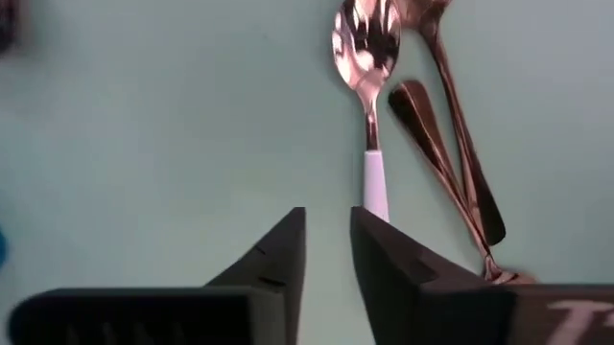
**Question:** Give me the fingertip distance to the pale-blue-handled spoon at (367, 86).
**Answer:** Looks like 7.2 centimetres.

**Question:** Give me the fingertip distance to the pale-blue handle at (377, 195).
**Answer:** Looks like 6.0 centimetres.

